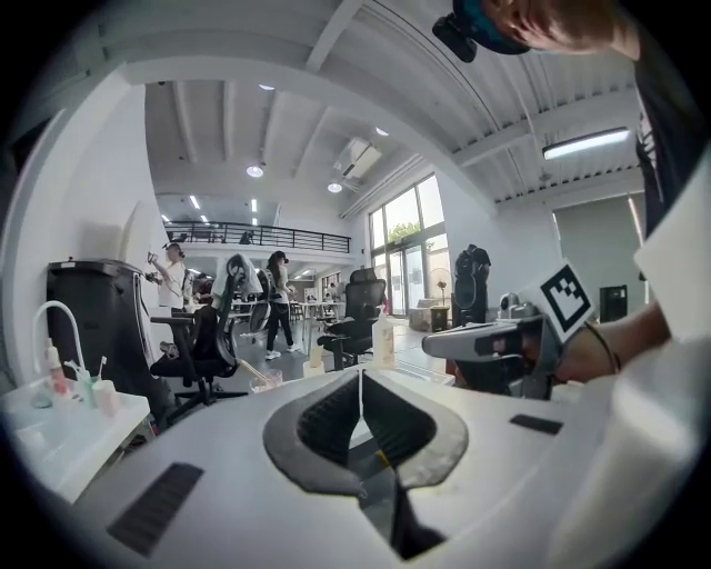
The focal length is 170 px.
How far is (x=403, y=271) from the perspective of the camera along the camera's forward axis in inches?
206.95

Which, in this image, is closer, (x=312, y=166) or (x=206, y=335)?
(x=206, y=335)

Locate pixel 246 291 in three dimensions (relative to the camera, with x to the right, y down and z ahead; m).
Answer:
(-0.839, 0.045, 1.125)

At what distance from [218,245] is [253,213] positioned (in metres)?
2.066

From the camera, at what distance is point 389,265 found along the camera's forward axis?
5695mm

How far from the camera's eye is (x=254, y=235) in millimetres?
5309

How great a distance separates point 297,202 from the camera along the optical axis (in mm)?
6046

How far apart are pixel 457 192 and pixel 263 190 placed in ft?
21.073

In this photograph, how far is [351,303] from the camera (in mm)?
1849

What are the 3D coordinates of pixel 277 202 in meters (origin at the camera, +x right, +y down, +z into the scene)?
(-3.099, -3.203, 5.707)

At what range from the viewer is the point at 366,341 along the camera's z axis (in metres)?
1.391

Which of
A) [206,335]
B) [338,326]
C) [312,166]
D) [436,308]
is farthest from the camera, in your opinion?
[312,166]

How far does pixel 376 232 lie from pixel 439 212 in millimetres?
2528

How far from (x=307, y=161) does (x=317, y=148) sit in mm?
687

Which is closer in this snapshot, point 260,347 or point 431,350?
point 431,350

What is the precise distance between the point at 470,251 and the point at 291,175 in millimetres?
6683

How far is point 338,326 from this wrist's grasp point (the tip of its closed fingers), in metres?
1.523

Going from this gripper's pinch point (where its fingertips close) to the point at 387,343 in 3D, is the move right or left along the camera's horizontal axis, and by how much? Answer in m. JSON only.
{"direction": "right", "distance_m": 0.134}

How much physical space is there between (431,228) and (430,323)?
262.0 centimetres

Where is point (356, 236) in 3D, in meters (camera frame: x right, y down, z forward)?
(-0.065, -2.002, 6.581)

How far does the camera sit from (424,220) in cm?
451.2

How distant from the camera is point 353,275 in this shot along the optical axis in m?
1.928

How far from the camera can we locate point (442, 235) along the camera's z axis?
4.094 m

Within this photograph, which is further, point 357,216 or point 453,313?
point 357,216

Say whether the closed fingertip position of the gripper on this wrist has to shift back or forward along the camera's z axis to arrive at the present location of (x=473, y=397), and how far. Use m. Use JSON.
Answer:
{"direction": "back", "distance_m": 0.050}

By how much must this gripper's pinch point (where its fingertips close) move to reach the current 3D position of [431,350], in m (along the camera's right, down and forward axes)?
(0.075, 0.020, 0.063)

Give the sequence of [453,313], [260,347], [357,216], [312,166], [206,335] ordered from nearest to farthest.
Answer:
[206,335]
[260,347]
[453,313]
[312,166]
[357,216]
